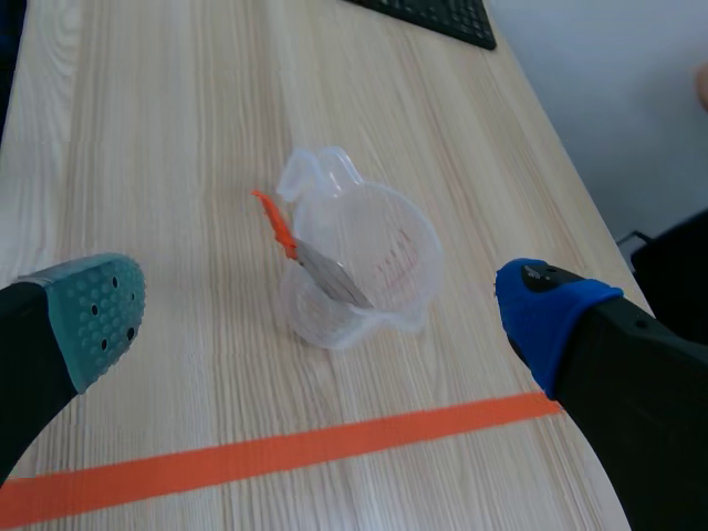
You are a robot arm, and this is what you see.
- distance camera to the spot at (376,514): 26.0 centimeters.
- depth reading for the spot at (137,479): 22.0 centimeters.
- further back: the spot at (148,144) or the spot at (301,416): The spot at (148,144).
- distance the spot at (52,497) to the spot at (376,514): 17.1 centimeters.
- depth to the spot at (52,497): 20.4 centimeters.
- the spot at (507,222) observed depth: 45.0 centimeters.
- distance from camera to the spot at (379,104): 46.1 centimeters.
